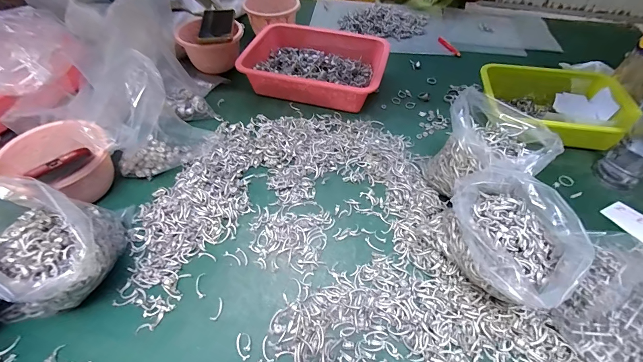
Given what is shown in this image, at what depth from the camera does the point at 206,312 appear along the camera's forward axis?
0.41 m

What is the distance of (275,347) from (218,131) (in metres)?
0.41

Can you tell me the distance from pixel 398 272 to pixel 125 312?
36.2 cm

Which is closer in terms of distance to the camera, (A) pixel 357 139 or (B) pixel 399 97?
(A) pixel 357 139

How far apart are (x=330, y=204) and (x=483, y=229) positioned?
229mm

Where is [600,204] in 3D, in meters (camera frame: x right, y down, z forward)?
(0.465, 0.039, 0.532)

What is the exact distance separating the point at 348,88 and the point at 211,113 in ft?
0.94

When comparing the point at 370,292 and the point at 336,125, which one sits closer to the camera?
the point at 370,292

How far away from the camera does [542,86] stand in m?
0.74

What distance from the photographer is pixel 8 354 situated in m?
0.37

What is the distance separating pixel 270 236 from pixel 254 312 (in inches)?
4.36

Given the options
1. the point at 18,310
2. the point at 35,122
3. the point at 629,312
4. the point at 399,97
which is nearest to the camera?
the point at 629,312

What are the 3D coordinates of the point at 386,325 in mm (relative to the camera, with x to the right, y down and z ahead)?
(81, 180, 398)

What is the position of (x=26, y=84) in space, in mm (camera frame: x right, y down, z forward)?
(-504, -165, 544)

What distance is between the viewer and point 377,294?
1.381ft

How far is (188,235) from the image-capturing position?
18.68 inches

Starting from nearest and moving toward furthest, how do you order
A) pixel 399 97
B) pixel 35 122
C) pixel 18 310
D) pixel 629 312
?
pixel 629 312, pixel 18 310, pixel 35 122, pixel 399 97

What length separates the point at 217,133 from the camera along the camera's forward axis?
2.053 feet

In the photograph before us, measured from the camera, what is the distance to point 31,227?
36.8 centimetres

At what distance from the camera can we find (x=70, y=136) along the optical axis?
1.586 ft

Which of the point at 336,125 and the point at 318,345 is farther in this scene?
the point at 336,125

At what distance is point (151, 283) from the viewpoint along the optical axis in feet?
1.42

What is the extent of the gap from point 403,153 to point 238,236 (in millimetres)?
328
